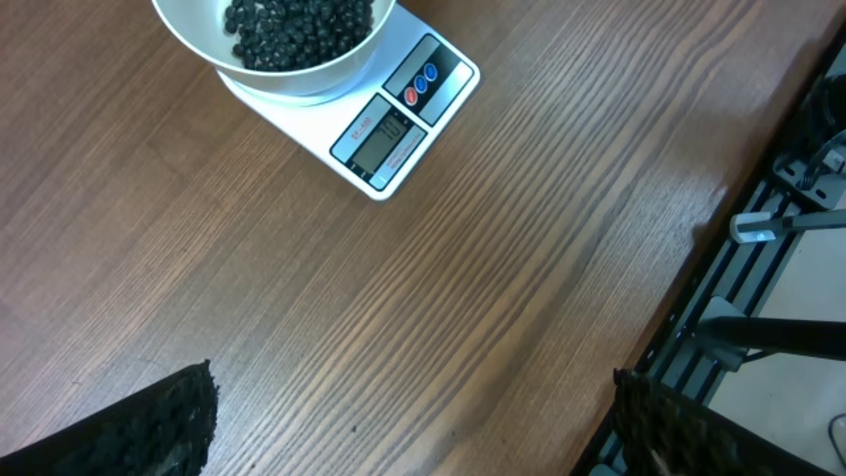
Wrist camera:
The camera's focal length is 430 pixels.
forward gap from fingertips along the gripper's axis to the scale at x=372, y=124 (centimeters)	29.2
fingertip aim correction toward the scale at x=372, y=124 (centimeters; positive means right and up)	[-4.4, 0.1]
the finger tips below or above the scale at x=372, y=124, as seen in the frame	below
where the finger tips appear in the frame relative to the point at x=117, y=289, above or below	below
